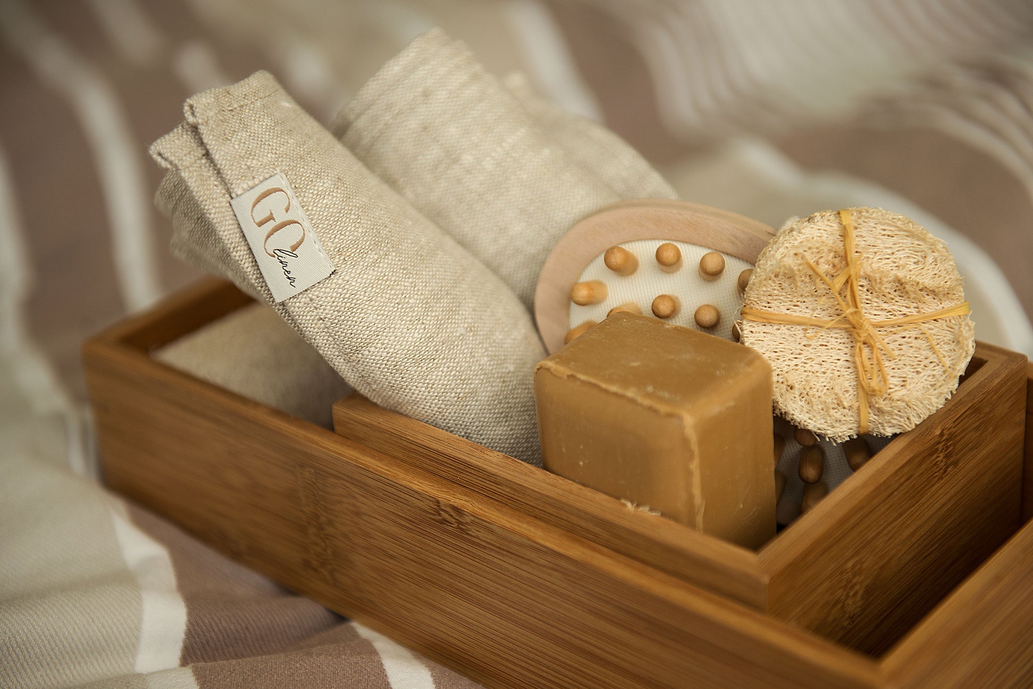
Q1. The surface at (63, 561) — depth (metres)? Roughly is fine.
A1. Around 0.54 m.

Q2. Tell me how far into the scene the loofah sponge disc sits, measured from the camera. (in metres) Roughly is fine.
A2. 0.44 m from the camera.

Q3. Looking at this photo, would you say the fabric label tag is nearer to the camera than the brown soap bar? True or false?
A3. false

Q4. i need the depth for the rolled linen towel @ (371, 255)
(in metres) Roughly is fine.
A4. Roughly 0.48 m.

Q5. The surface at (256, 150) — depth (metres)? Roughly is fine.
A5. It's about 0.47 m away.

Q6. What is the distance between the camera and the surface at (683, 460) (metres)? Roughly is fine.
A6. It's 0.41 m away.

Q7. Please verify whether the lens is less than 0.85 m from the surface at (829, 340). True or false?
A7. true

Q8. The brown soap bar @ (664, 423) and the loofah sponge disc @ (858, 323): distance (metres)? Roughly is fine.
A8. Somewhere around 0.08 m.

